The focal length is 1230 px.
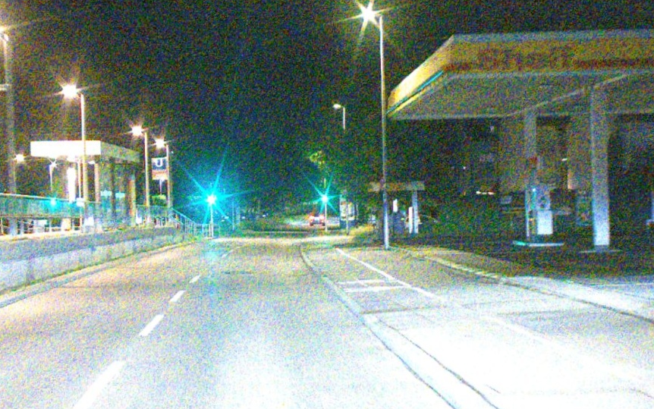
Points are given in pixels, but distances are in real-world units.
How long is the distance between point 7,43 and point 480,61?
489 inches

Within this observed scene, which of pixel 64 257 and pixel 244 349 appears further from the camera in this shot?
pixel 64 257

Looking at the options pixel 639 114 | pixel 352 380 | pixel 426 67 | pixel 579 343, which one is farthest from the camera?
pixel 639 114

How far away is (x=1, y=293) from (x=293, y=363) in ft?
39.5

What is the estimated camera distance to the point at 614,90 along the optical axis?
3761cm

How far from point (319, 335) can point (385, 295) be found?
20.4 feet

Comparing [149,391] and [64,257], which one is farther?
[64,257]

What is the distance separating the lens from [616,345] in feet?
39.7

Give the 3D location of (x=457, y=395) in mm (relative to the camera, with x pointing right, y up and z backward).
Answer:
(1028, -1436, -9721)

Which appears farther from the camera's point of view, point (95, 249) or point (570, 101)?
point (570, 101)

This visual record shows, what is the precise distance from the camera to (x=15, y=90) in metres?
26.3

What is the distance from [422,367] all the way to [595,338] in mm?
2176

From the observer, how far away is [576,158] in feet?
226

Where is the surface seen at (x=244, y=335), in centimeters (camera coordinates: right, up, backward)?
(-106, -160, -1576)

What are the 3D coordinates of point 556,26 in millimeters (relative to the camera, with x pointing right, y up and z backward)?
(5954, 4412, -32219)

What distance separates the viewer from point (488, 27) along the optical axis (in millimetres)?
32094

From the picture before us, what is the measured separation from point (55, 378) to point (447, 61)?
75.1ft

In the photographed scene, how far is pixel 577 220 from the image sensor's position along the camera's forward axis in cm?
5725

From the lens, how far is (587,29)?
32.5m

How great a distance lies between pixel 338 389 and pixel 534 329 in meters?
3.90

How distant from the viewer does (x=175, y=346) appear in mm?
14351

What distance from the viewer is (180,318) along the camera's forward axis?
18.4 metres

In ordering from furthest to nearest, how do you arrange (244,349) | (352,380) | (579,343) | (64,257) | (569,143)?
(569,143)
(64,257)
(244,349)
(579,343)
(352,380)
